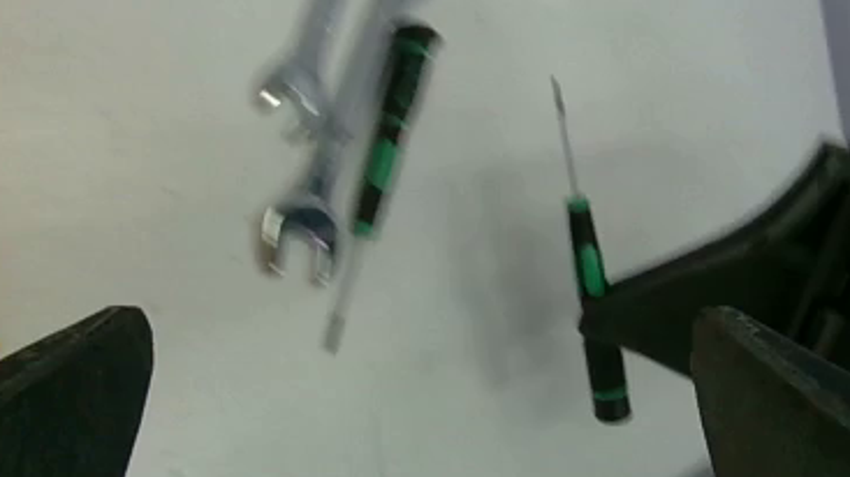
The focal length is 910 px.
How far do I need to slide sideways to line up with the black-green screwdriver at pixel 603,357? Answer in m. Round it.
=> It's 0.07 m to the right.
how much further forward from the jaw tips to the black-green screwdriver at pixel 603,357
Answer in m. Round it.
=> Estimated 0.11 m.
